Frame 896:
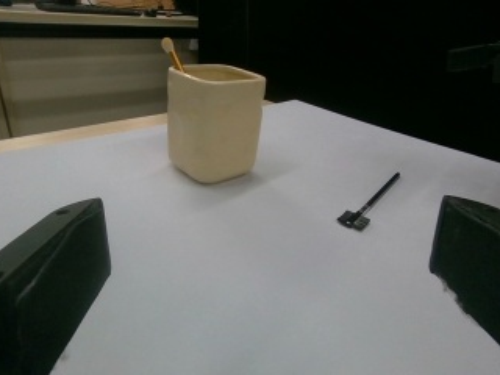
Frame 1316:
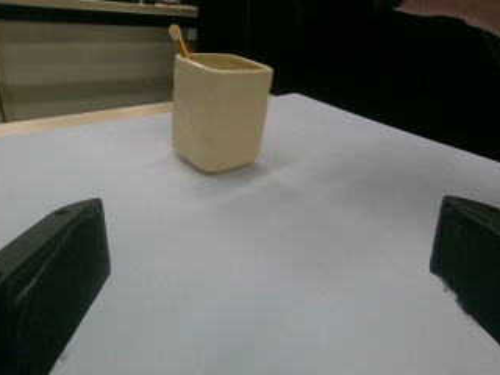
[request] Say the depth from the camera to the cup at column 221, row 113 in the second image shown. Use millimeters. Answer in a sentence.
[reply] Looking through the camera, the cup at column 221, row 113 in the second image shown is about 326 mm away.
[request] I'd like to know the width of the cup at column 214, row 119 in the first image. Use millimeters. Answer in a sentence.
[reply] Edge to edge, the cup at column 214, row 119 in the first image spans 98 mm.
